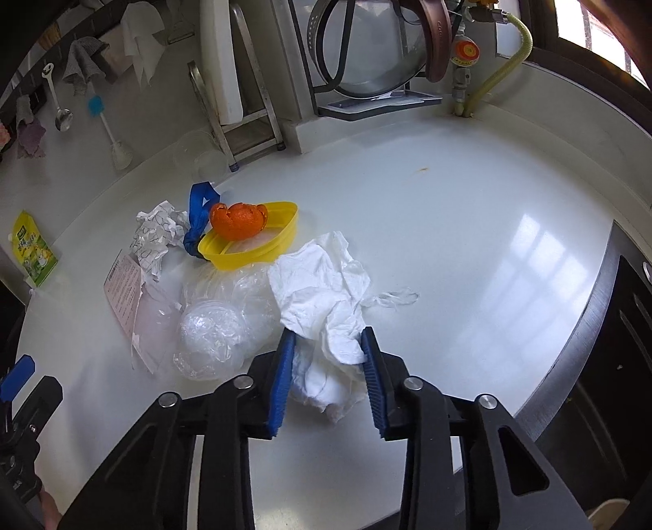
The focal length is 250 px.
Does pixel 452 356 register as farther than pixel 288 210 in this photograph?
No

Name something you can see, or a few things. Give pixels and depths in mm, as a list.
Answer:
- white desk (469, 245): 163 mm
- crumpled white tissue (326, 294): 118 mm

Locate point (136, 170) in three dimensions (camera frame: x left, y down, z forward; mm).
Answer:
(396, -223, 370)

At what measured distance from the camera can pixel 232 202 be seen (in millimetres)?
247

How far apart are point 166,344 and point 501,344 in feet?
0.73

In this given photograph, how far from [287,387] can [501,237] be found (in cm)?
18.5

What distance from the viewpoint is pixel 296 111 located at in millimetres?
257

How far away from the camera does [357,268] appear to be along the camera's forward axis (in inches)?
5.77

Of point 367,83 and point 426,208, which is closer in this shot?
point 426,208

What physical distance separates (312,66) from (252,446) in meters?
0.34

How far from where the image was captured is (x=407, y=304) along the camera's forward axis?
0.14m

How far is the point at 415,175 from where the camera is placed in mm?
224

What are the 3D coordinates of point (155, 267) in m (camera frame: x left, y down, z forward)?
(0.159, -0.010, 0.191)

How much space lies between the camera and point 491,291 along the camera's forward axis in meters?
0.14

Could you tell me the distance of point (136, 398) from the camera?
5.06 inches

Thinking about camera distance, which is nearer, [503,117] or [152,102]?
[503,117]

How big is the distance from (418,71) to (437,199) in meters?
0.21

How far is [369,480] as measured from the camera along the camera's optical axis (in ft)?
0.29
